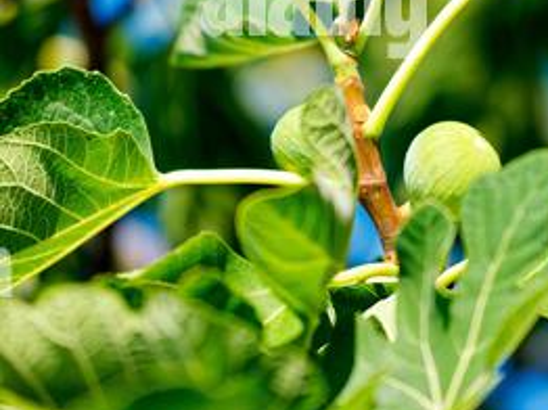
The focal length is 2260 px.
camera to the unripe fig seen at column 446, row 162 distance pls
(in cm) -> 68.7 cm
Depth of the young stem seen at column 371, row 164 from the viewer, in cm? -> 68.2 cm
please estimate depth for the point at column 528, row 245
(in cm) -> 59.4 cm
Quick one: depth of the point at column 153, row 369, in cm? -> 56.9 cm
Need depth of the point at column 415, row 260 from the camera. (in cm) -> 60.9 cm
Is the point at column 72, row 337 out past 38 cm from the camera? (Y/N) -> Y
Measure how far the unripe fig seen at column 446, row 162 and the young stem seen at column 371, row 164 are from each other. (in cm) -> 2.3 cm
